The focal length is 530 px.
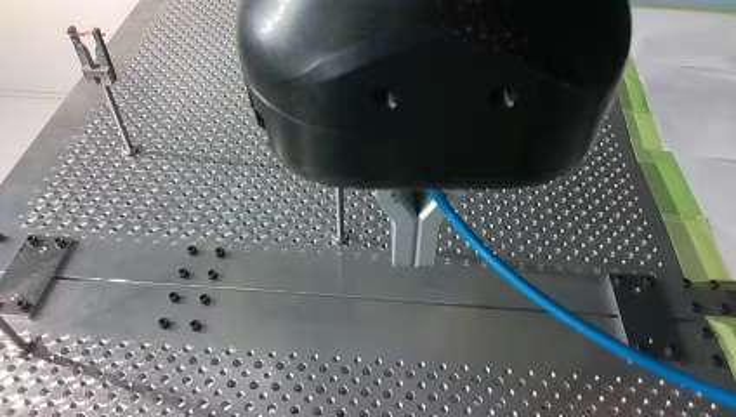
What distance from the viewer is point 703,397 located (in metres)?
0.481

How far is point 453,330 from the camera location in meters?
0.521

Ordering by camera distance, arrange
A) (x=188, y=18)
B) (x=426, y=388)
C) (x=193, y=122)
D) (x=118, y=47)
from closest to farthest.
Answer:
(x=426, y=388)
(x=193, y=122)
(x=118, y=47)
(x=188, y=18)

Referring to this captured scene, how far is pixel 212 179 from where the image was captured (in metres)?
0.650

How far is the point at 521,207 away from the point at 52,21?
1.648 m

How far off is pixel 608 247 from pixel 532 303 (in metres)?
0.126

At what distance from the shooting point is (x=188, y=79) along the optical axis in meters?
0.791

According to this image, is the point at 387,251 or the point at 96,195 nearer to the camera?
the point at 387,251

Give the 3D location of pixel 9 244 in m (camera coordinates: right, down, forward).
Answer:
(-0.395, 0.021, 0.573)

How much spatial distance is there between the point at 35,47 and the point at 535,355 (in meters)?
1.864

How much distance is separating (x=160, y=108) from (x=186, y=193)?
0.180m

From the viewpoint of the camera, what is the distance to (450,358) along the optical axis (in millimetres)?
501

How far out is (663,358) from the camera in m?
0.504

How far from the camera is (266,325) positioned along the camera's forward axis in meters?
0.518

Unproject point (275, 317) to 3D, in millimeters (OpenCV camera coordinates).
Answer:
(-98, 92, 524)

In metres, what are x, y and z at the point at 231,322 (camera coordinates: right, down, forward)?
(-0.139, 0.096, 0.518)

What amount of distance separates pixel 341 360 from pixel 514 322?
17.7 centimetres

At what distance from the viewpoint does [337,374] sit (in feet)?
1.594

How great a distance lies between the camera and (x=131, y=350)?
0.495 metres

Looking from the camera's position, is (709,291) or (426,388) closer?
(426,388)

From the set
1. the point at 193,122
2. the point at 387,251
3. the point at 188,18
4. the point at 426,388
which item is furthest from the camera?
the point at 188,18

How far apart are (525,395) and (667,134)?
1.550ft

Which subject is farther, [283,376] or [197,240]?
[197,240]
